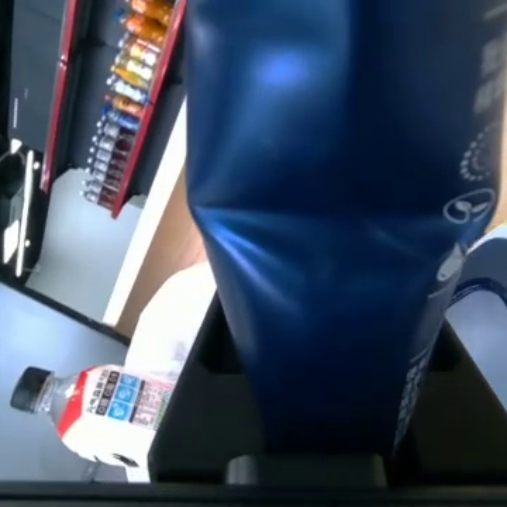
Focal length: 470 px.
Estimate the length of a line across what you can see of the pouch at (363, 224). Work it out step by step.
Physical size ≈ 3.3 cm
Opposite edges: (197, 224), (486, 224)
Apparent size = 486 - 197 = 289 px
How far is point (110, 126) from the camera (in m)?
2.19
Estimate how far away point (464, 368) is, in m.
0.08
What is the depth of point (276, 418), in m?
0.06
